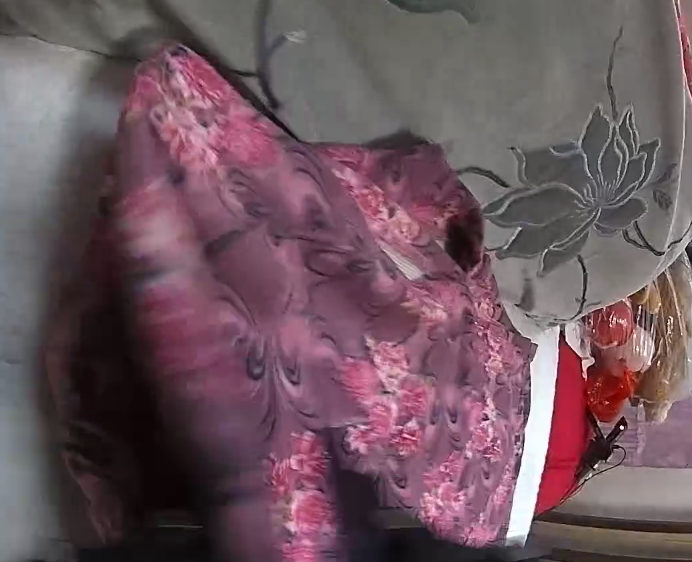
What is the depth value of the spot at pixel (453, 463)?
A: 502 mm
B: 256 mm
B
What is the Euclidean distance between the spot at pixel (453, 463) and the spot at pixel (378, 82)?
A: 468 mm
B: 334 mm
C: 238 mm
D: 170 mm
C
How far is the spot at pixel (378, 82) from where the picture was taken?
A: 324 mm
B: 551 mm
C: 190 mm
C
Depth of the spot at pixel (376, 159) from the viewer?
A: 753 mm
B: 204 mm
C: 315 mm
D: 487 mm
B
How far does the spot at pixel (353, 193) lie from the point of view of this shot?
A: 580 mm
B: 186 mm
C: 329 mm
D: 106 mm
B
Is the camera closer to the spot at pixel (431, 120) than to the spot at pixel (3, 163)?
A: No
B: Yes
A
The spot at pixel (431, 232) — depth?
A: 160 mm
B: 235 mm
B
